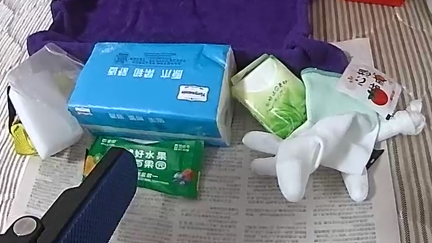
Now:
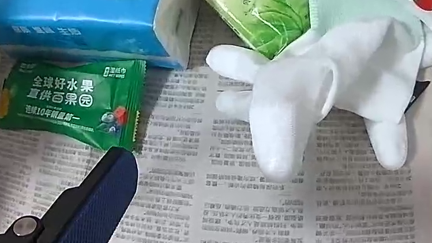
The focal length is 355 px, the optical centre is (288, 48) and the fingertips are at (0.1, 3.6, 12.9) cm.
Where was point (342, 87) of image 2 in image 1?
[326, 153]
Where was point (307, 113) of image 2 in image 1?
[307, 168]
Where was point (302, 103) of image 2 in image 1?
[304, 162]
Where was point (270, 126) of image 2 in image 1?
[287, 175]
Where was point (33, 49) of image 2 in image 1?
[116, 129]
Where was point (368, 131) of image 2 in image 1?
[344, 180]
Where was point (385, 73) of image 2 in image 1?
[353, 145]
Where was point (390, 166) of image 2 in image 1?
[358, 201]
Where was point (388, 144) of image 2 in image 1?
[356, 187]
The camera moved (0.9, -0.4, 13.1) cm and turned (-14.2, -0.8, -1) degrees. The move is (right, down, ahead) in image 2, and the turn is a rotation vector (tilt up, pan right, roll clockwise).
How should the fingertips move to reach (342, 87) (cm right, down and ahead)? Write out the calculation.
Same point in image 1: (326, 153)
Lens distortion: too large to triangulate
Depth ≈ 15.6 cm
Right of the camera = (x - centre x) · depth / focal length = (342 - 288) · 15.6 / 355 = 2.4 cm
Down from the camera = (y - centre y) · depth / focal length = (87 - 48) · 15.6 / 355 = 1.7 cm
From the fingertips = (right, down, depth) - fingertips = (2.4, 1.7, 15.6) - (0.1, 3.6, 12.9) = (2.3, -1.9, 2.7) cm
Between the fingers? no
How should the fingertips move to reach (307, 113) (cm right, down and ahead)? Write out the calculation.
Same point in image 1: (307, 168)
Lens distortion: too large to triangulate
Depth ≈ 14.2 cm
Right of the camera = (x - centre x) · depth / focal length = (307 - 288) · 14.2 / 355 = 0.8 cm
Down from the camera = (y - centre y) · depth / focal length = (113 - 48) · 14.2 / 355 = 2.6 cm
From the fingertips = (right, down, depth) - fingertips = (0.8, 2.6, 14.2) - (0.1, 3.6, 12.9) = (0.7, -1.0, 1.3) cm
Between the fingers? no
